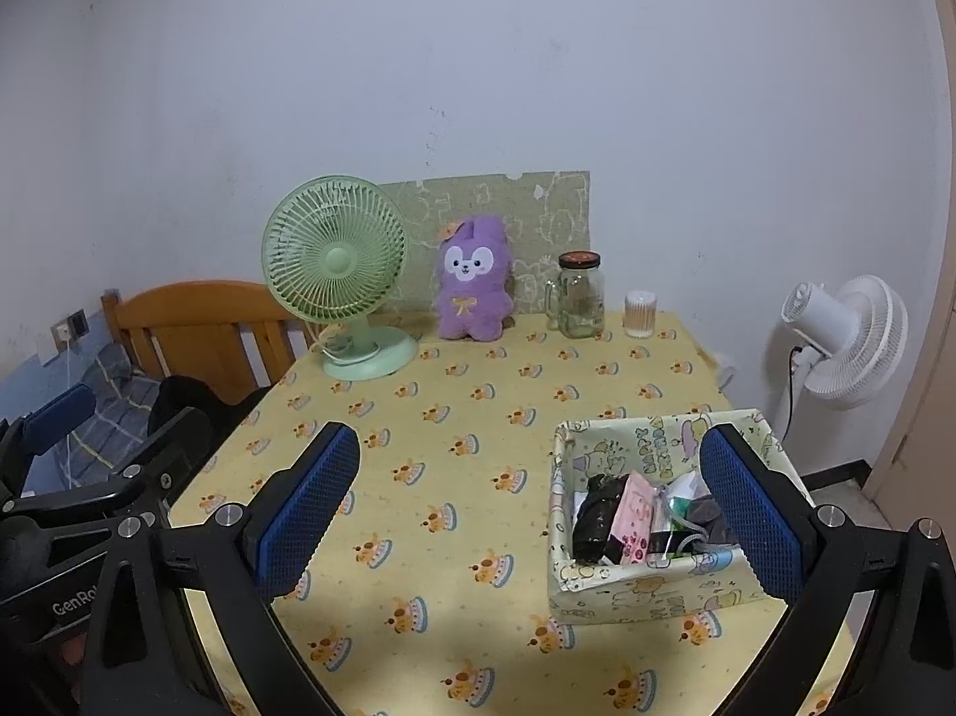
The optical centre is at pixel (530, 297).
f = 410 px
Locate the purple plush rabbit in 3D relative to the camera. Output x, y, z in cm, where the axes are x right, y down, z forward.
[-9.3, -1.1, 69.9]
With the camera at the origin and axes x right, y down, z forward, what are the coordinates of the white floor fan in cm?
[63.0, 3.4, 60.6]
